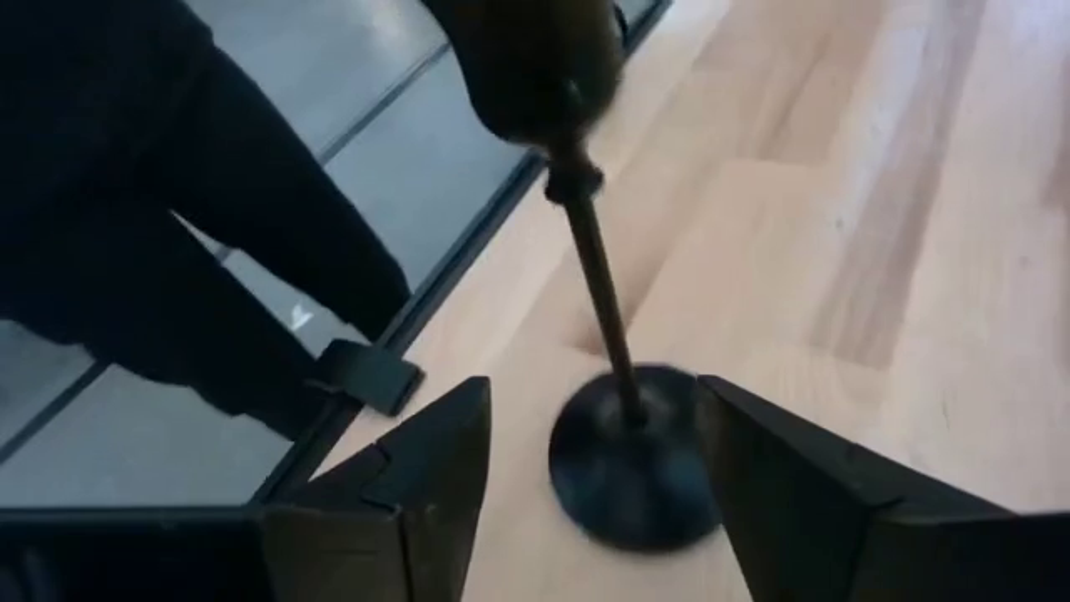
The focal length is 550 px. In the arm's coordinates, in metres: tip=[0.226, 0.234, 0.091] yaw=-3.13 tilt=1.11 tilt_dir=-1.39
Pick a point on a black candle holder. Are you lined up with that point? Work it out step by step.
Black candle holder: pixel (627, 460)
Going straight down, the gripper lands at: (665, 546)
Offset right in the picture ~ -0.008 m
Offset up in the picture ~ 0.027 m
Picture right, in the arm's axes = (cos(yaw), sin(yaw)) = (cos(-3.13), sin(-3.13)) = (-1.000, -0.012)
Picture up, in the arm's axes = (-sin(yaw), cos(yaw)) = (0.012, -1.000)
Move = offset right * picture right + offset up * picture up = -0.008 * (-1.000, -0.012) + 0.027 * (0.012, -1.000) = (0.008, -0.027) m
New position = tip + move = (0.226, 0.234) + (0.008, -0.027) = (0.234, 0.207) m
Length of the move = sqrt(0.008**2 + (-0.027)**2) = 0.028 m
Lined up (within 0.02 m)? 0.028 >= 0.02, so no
